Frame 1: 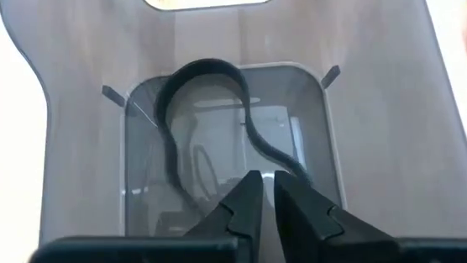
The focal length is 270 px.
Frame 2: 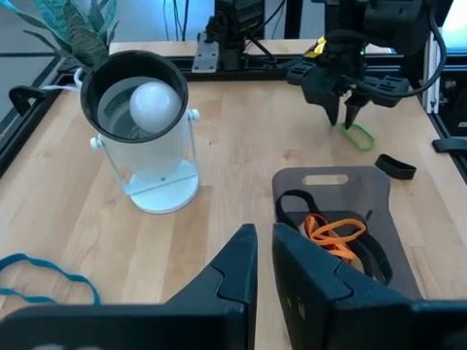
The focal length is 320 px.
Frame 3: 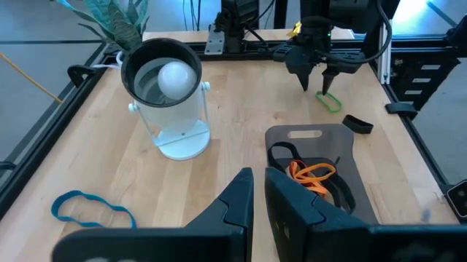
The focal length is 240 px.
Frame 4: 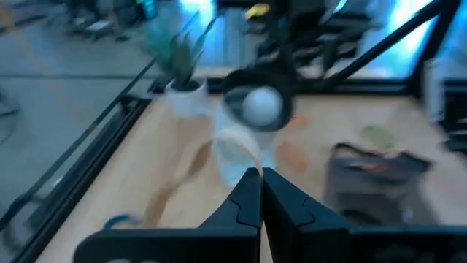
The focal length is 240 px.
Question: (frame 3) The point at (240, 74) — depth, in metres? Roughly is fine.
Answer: 0.62 m

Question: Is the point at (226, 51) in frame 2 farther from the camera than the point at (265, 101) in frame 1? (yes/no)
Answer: Yes

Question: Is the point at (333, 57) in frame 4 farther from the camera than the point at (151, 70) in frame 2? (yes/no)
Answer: Yes

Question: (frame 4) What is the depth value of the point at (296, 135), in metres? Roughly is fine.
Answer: 0.54 m

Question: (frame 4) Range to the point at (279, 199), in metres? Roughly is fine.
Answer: 0.07 m

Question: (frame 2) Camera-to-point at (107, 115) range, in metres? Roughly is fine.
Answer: 0.35 m

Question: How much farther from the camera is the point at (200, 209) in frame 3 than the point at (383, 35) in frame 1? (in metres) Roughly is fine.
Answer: 0.21 m

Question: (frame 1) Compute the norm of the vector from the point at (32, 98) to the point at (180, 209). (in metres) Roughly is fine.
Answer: 0.12 m

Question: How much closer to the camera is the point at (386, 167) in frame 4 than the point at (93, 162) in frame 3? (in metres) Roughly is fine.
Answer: 0.07 m

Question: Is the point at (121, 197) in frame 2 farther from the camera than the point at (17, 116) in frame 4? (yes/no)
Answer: No

